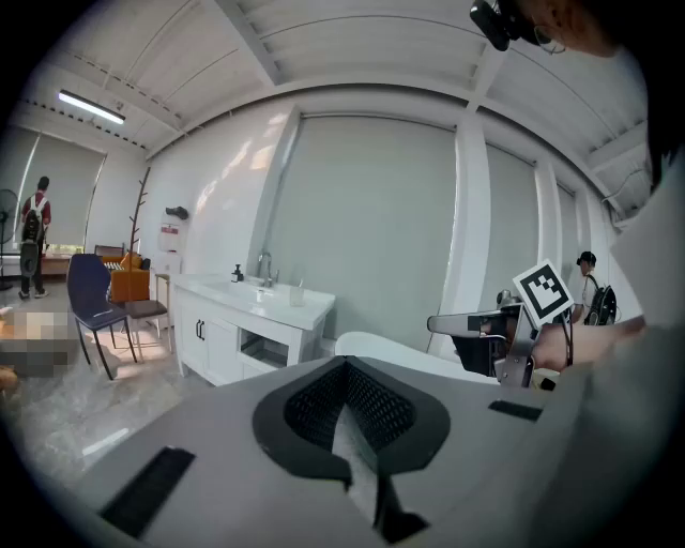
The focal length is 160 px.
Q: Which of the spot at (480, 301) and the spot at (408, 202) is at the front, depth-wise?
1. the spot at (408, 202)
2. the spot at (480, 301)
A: 2. the spot at (480, 301)
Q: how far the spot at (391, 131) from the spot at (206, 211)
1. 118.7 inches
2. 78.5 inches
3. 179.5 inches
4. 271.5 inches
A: 2. 78.5 inches
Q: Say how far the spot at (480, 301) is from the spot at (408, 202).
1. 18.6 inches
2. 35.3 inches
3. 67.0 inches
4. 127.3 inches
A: 2. 35.3 inches
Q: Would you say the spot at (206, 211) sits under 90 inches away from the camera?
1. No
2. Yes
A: 2. Yes
